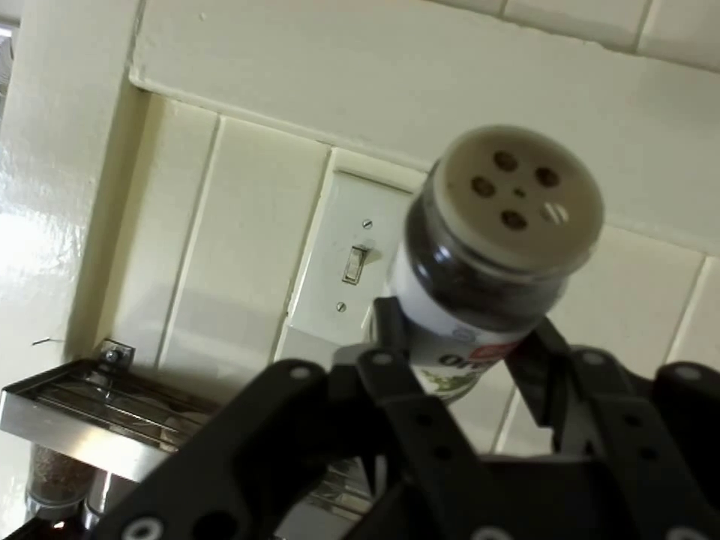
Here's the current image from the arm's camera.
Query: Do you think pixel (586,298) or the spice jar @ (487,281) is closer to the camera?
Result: The spice jar @ (487,281) is in front.
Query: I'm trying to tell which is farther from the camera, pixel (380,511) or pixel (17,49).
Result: Farther: pixel (17,49)
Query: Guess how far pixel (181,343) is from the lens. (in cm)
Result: I'd say 37.7 centimeters.
